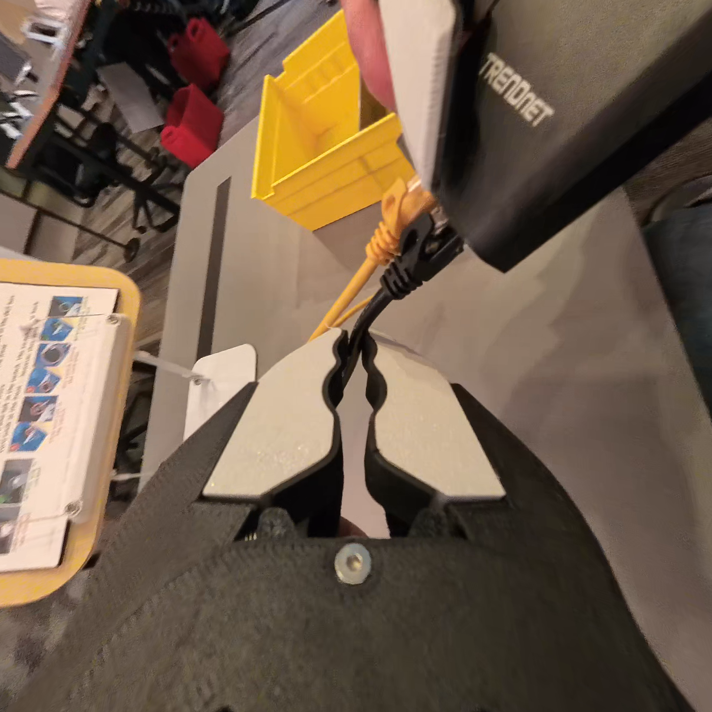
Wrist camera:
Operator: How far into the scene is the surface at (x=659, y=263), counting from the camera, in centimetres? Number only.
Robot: 26.4
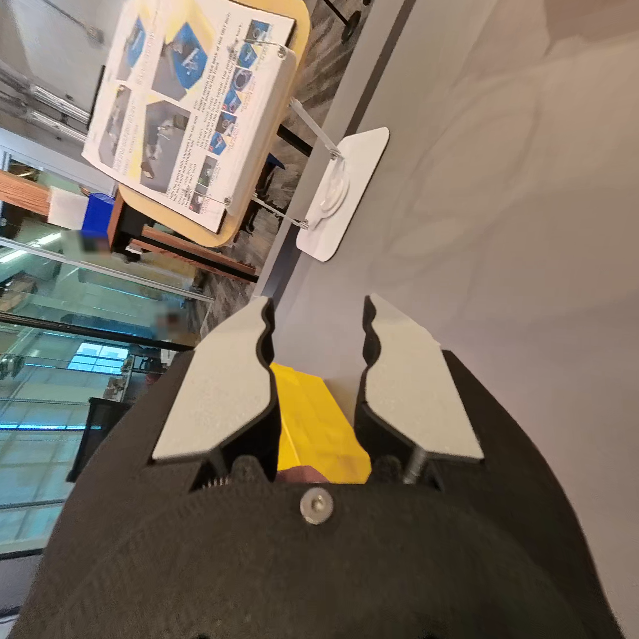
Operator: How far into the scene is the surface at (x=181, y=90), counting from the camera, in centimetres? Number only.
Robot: 39.1
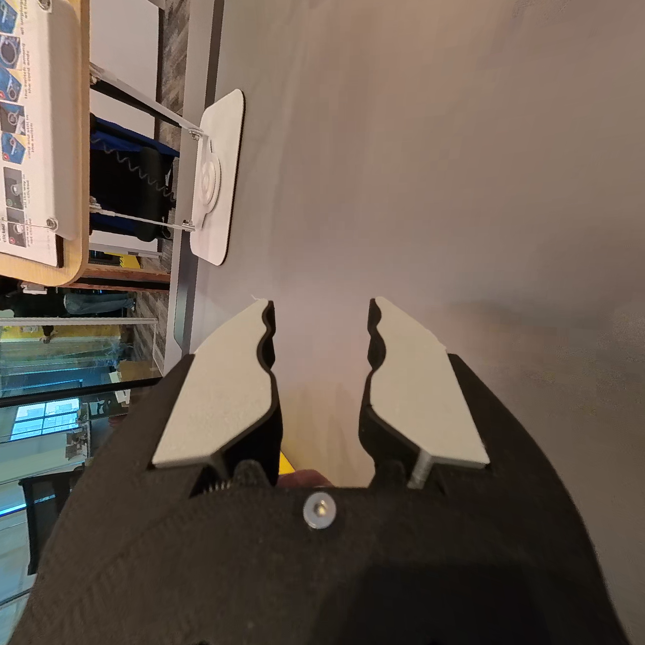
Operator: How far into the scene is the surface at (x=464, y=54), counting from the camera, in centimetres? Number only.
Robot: 14.7
